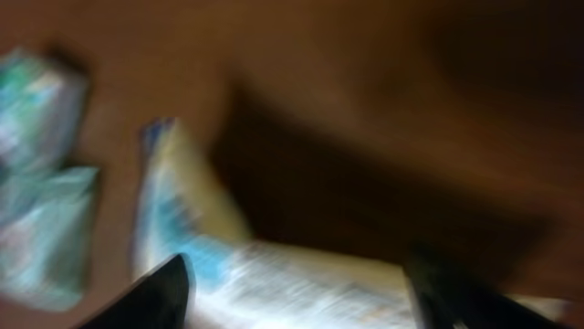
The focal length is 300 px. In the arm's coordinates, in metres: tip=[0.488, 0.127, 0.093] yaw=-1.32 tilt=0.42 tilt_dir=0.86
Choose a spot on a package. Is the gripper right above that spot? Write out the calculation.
Package: at (46, 201)
Going straight down, the gripper lands at: (328, 205)
Offset right in the picture: about -0.210 m
Offset up in the picture: about -0.007 m
Picture right, in the arm's axes = (cos(yaw), sin(yaw)) = (cos(-1.32), sin(-1.32)) = (0.248, -0.969)
Picture up, in the arm's axes = (-sin(yaw), cos(yaw)) = (0.969, 0.248)
Move = offset right * picture right + offset up * picture up = -0.210 * (0.248, -0.969) + (-0.007) * (0.969, 0.248) = (-0.059, 0.202) m
Goal = tip + move = (0.488, 0.127) + (-0.059, 0.202) = (0.429, 0.329) m
Distance to move = sqrt((-0.059)^2 + 0.202^2) = 0.210 m
Lined up (within 0.02 m)? 0.210 >= 0.02, so no
